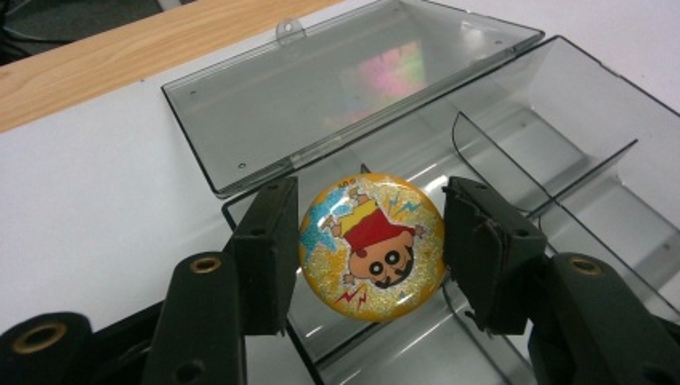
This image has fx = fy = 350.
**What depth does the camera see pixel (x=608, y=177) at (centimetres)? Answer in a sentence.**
Pixel (x=608, y=177) lies at roughly 18.3 centimetres from the camera.

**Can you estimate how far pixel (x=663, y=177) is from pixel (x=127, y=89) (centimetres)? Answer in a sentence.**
distance from pixel (x=127, y=89) to pixel (x=663, y=177) is roughly 31.6 centimetres

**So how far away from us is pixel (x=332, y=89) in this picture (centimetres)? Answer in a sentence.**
The distance from the camera to pixel (x=332, y=89) is 21.6 centimetres.

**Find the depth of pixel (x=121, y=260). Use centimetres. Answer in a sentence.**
The distance from the camera to pixel (x=121, y=260) comes out to 16.5 centimetres.

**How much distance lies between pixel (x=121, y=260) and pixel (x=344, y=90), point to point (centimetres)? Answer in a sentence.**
A string stretched from pixel (x=121, y=260) to pixel (x=344, y=90) would measure 15.2 centimetres.

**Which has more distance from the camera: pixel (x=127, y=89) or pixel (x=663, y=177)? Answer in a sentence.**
Between pixel (x=663, y=177) and pixel (x=127, y=89), the one lying at greater depth is pixel (x=127, y=89).

